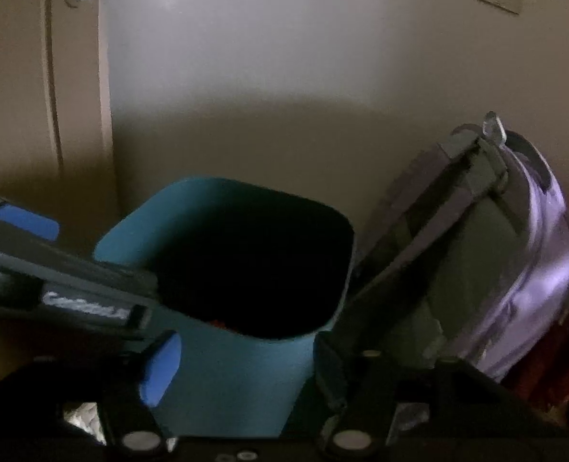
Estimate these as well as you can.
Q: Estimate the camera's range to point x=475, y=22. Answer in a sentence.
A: The depth of point x=475, y=22 is 17.1 in.
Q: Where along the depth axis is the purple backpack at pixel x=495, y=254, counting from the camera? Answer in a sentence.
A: Along the camera's viewing axis, the purple backpack at pixel x=495, y=254 is 12.0 in out.
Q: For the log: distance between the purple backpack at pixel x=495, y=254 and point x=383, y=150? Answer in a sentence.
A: The real-world distance between the purple backpack at pixel x=495, y=254 and point x=383, y=150 is approximately 13.4 in.
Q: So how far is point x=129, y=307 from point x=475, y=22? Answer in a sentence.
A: The estimated distance from point x=475, y=22 to point x=129, y=307 is 23.7 in.
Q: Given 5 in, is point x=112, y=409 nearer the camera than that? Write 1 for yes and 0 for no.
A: 1
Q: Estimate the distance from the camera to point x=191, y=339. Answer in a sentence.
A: The z-distance from the camera to point x=191, y=339 is 9.7 in.
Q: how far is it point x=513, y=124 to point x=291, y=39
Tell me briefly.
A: Straight-line distance, point x=513, y=124 to point x=291, y=39: 15.8 in.
